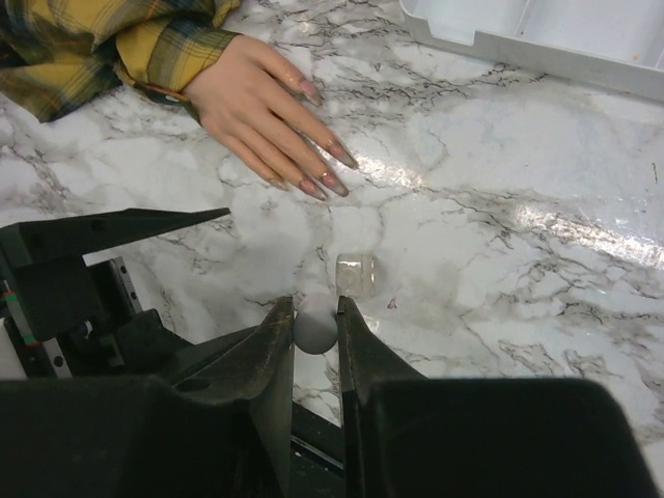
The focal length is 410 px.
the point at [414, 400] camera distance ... 3.3 cm
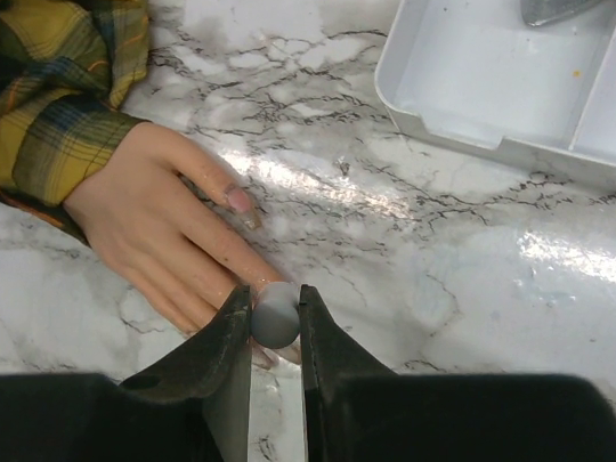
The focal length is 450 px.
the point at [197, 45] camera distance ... 26.6 cm
